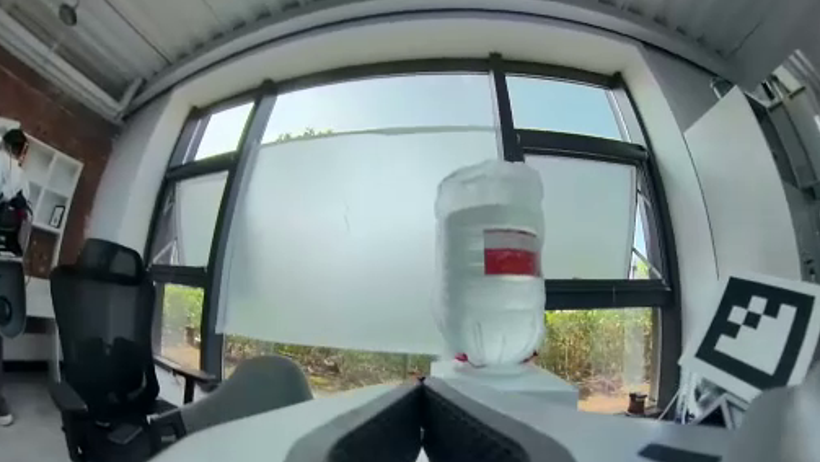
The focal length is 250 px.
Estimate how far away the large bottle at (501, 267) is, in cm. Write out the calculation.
True span: about 23.2 cm
Edges: (436, 268), (539, 267)
Span in the image = sqrt((539 - 436)^2 + (268 - 267)^2) = 103 px
Distance = focal length * true span / span in the image = 250 * 23.2 / 103 = 56.3 cm
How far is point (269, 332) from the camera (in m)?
1.235
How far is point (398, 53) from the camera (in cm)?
135.7
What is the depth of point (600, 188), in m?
1.184
